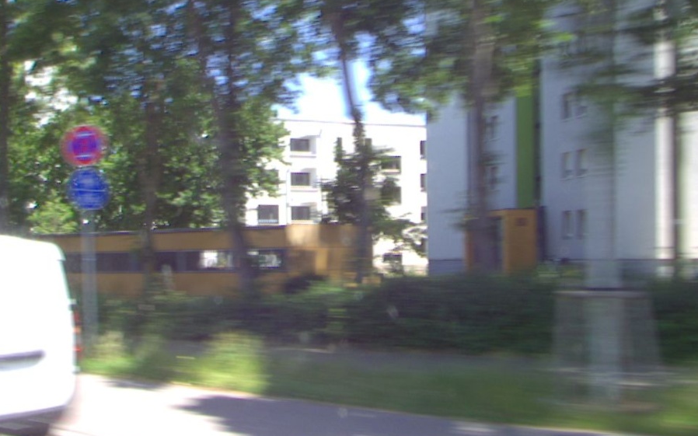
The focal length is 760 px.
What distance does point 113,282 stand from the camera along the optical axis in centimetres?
2012

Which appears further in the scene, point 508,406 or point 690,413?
point 508,406

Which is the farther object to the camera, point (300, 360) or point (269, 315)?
point (269, 315)

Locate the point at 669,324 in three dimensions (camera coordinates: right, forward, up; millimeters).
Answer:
(4220, 10491, -1372)

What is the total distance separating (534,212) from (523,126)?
5763mm

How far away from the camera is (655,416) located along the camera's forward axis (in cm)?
681

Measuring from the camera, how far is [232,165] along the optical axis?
15.7 meters

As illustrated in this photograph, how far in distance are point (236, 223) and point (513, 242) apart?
2455cm

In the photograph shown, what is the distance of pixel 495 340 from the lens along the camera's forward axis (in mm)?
11498

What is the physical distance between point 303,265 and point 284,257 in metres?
0.76

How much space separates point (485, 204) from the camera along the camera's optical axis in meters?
12.8

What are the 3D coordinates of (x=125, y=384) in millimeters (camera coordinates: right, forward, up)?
(-2808, 9256, -2004)

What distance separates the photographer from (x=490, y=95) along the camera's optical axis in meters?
13.1

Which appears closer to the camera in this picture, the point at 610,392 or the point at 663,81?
the point at 610,392

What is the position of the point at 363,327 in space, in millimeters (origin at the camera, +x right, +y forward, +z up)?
(220, 12332, -1703)

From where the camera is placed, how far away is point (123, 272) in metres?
20.0

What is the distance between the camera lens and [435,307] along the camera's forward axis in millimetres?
11846

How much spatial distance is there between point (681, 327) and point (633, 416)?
3.50 meters

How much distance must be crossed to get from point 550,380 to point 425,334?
13.2 ft

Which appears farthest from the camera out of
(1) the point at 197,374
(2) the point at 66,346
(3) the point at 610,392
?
(1) the point at 197,374

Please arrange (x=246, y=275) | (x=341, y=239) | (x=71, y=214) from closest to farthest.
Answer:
1. (x=246, y=275)
2. (x=341, y=239)
3. (x=71, y=214)

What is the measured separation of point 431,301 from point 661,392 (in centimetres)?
453

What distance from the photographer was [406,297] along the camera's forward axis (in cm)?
1199
